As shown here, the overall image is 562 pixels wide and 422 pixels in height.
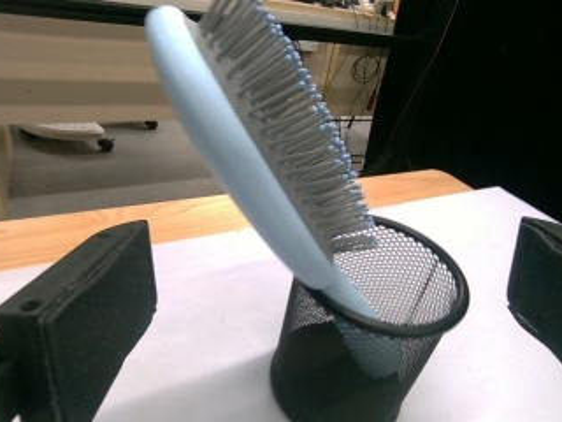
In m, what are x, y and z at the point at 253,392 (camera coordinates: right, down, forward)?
(-0.016, 0.108, 0.227)

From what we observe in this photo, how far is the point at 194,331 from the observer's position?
0.258m

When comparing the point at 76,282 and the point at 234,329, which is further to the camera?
the point at 234,329

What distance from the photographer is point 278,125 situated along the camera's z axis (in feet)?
0.377

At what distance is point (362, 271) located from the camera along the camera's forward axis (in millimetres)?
229

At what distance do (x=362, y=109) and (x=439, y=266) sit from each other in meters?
1.608

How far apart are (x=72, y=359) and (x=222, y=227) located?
12.92 inches

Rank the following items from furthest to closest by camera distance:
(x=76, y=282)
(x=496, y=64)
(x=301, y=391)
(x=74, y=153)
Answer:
(x=74, y=153), (x=496, y=64), (x=301, y=391), (x=76, y=282)

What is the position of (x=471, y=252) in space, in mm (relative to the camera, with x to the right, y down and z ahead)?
(196, 42, 385)

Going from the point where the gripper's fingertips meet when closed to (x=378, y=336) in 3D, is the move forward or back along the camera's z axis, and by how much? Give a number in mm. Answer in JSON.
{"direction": "forward", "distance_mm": 46}

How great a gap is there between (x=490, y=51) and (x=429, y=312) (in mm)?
1382

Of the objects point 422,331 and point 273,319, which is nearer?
point 422,331

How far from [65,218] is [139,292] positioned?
333 mm

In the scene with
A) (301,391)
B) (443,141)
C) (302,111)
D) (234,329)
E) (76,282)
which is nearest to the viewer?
(76,282)

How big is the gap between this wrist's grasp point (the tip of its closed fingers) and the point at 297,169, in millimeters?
23

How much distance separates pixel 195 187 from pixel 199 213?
123.8cm

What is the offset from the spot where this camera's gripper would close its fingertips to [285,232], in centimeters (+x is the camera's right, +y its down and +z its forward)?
(-1.2, 0.0, 0.9)

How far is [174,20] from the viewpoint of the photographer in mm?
102

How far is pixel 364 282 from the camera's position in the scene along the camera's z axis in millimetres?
231

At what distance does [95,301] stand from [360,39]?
1240 mm

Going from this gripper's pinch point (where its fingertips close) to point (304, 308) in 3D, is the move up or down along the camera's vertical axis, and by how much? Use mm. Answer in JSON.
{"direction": "down", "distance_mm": 39}

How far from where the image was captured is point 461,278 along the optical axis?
0.188 metres

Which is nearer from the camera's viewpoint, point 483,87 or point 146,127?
point 483,87

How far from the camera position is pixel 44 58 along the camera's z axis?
1099 mm

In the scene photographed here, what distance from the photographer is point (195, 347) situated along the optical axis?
0.247 metres

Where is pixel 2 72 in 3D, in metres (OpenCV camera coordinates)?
(-0.774, -0.384, 1.076)

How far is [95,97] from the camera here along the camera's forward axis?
121.8 cm
